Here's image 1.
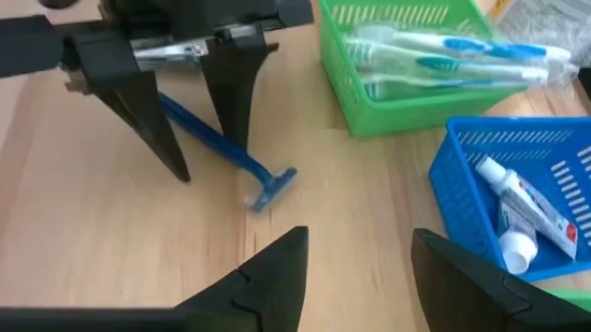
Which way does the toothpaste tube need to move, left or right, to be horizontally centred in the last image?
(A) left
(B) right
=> (A) left
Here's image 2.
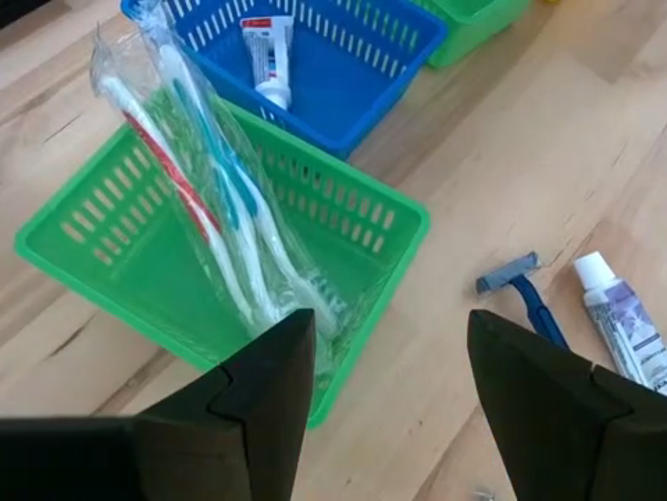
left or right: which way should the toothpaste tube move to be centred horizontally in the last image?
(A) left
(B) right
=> (A) left
